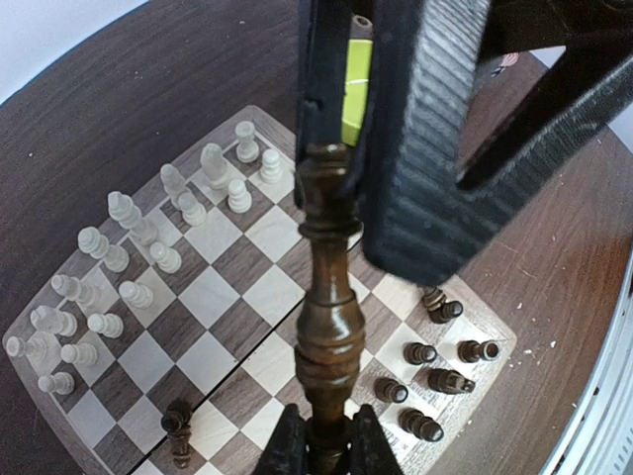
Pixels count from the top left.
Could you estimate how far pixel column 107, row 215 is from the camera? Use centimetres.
23.5 centimetres or so.

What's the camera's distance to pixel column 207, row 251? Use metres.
I'd say 0.212 metres.

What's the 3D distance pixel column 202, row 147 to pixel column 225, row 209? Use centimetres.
Approximately 5.8 centimetres.

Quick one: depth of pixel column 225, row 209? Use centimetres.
Pixel column 225, row 209 sits about 22.3 centimetres away.

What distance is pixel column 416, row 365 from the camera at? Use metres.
Pixel column 416, row 365 sits about 0.199 metres away.

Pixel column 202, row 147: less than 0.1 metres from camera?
No

